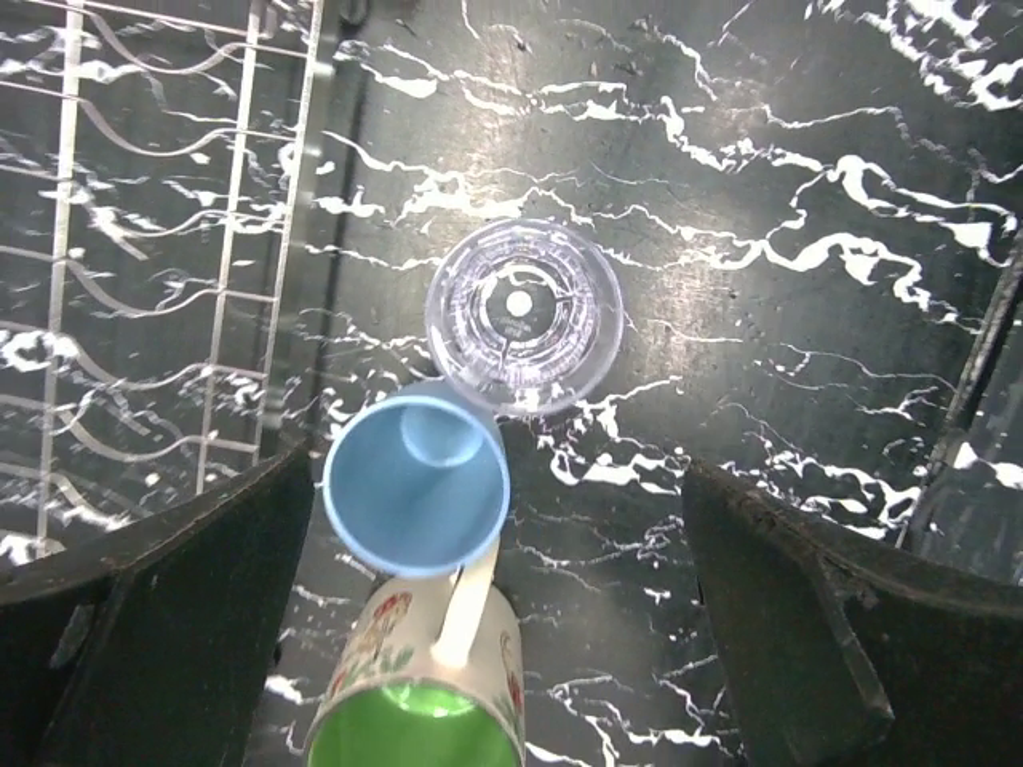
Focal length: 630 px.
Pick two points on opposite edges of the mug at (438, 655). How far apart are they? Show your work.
True size ≈ 9.3 cm
Edge pixels: (342, 655), (520, 655)
Apparent size = 520 - 342 = 178 px
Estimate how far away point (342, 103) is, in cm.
33.2
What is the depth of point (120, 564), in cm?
7.9
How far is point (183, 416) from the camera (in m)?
0.37
